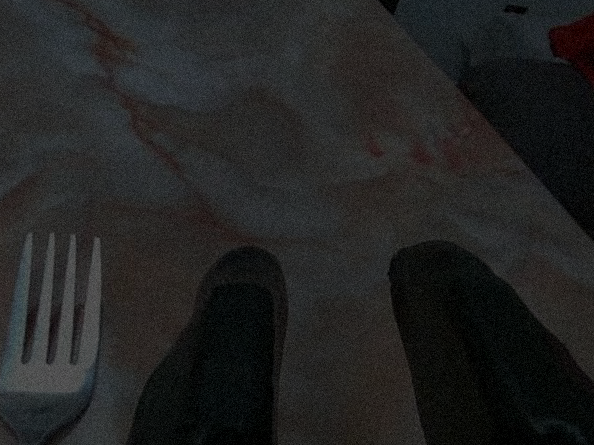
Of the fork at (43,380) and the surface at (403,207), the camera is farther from the surface at (403,207).
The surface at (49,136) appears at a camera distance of 20 cm.
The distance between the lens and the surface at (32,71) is 23 cm.
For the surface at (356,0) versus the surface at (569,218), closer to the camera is the surface at (569,218).
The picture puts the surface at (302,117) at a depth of 26 cm.
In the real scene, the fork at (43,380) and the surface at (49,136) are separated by 11 cm, point to point.
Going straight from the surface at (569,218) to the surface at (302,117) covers 13 cm.
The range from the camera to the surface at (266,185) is 22 cm.
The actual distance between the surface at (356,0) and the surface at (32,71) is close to 24 cm.
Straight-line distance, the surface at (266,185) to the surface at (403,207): 6 cm.
